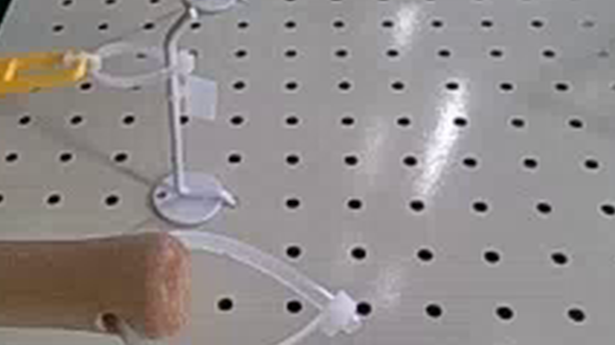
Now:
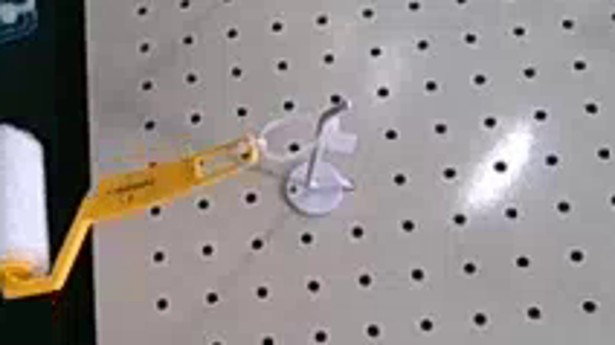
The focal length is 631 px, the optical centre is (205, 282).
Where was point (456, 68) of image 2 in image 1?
[378, 108]
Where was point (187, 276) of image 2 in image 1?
hidden
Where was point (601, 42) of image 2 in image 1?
[544, 105]
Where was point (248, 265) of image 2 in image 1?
hidden
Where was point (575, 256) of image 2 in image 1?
[503, 313]
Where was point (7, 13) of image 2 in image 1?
out of view
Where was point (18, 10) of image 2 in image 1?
out of view
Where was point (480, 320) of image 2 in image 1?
out of view
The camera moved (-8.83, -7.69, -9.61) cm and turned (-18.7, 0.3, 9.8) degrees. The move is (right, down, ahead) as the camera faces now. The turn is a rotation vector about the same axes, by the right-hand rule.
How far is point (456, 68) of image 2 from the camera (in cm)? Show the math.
Same point in image 1: (378, 108)
Lens distortion: small
Corrected for the turn = (378, 108) rotated by (18.7, -0.3, -9.8) degrees = (347, -178)
Shift in y = -178 − 68 = -246 px
Pixels from centre = -178 − 282 = -460 px
Depth = (focal length × move down − pixels from centre × move ahead) ÷ shift = (631 × (-7.69) − (-460) × (-9.61)) ÷ (-246) = (-4852.39 − 4420.6) ÷ (-246) = -9272.99 ÷ (-246) = 37.7 cm
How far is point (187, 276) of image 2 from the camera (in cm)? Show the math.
Same point in image 1: hidden, so can't triangulate
Estimated depth ≈ 36.5 cm
